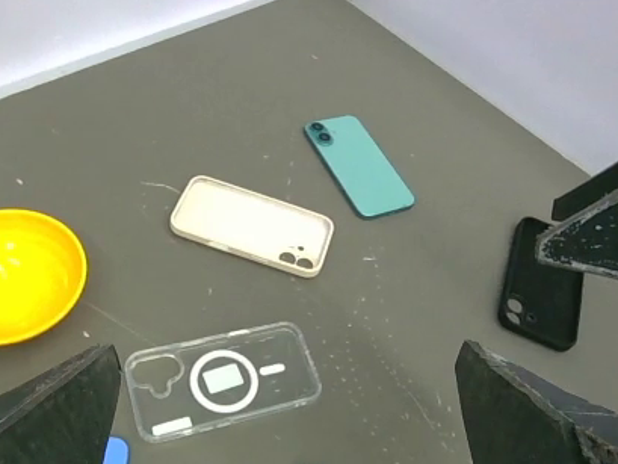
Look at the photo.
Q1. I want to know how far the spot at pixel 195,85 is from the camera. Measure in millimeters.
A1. 712 mm

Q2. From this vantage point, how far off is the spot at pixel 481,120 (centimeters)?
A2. 77.4 cm

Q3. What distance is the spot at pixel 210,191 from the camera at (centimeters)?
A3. 60.0 cm

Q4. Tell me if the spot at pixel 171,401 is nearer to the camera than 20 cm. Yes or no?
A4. no

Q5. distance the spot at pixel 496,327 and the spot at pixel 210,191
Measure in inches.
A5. 12.2 in

